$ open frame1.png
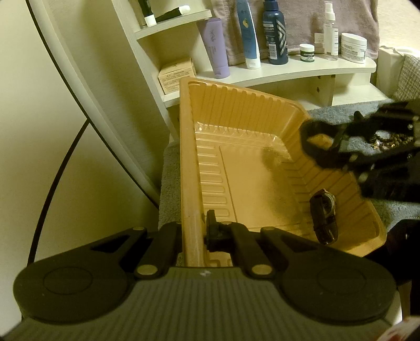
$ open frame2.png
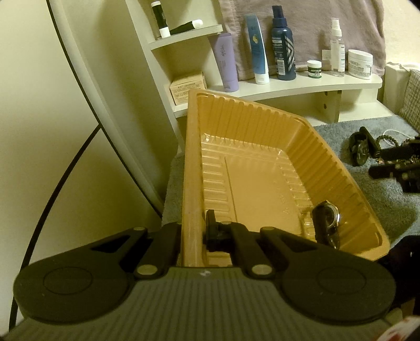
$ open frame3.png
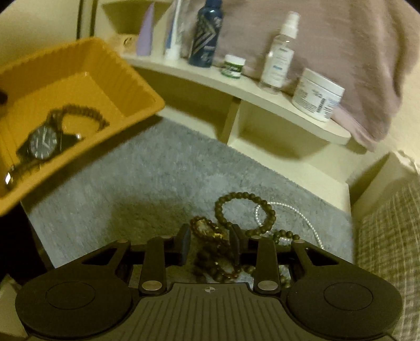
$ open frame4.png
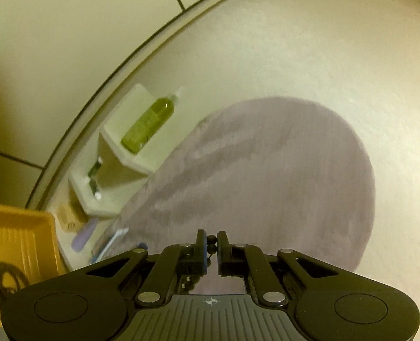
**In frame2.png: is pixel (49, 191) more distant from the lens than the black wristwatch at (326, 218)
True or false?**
true

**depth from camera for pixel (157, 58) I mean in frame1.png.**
31.2 cm

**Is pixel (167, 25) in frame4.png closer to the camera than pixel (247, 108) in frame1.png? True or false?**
false

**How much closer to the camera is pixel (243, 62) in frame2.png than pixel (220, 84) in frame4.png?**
11.8 cm

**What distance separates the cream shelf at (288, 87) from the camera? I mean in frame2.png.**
30.3 cm

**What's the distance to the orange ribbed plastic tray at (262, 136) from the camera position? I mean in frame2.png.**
30.7 cm

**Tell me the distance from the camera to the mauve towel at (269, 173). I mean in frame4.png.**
35.0 cm

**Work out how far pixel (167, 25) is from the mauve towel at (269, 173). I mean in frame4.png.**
49.9 cm

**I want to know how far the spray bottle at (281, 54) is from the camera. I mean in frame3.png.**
21.6 cm

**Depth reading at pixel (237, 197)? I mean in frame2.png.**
22.0 cm

